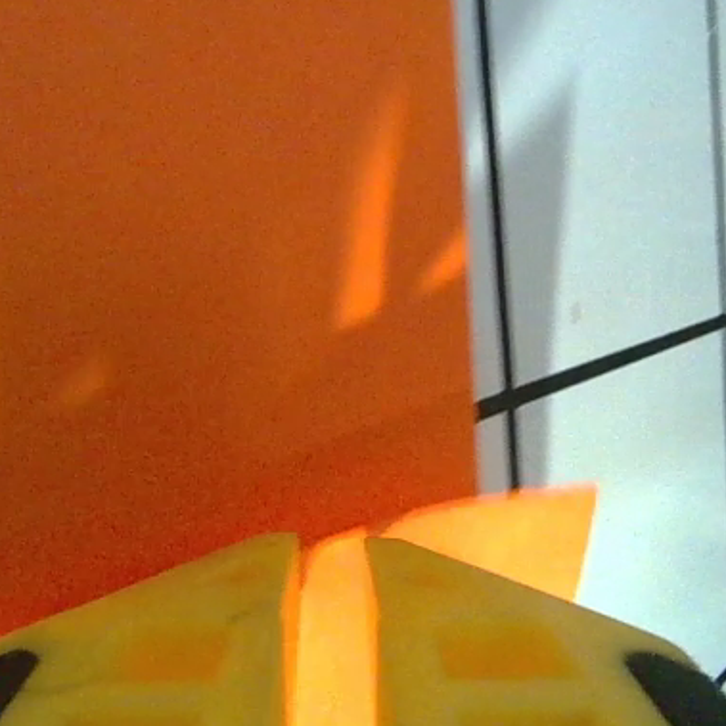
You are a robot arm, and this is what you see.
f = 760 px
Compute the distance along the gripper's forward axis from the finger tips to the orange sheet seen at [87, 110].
2.2 centimeters
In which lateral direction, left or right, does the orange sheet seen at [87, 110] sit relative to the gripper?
left
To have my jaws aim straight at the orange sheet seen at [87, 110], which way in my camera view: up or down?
up
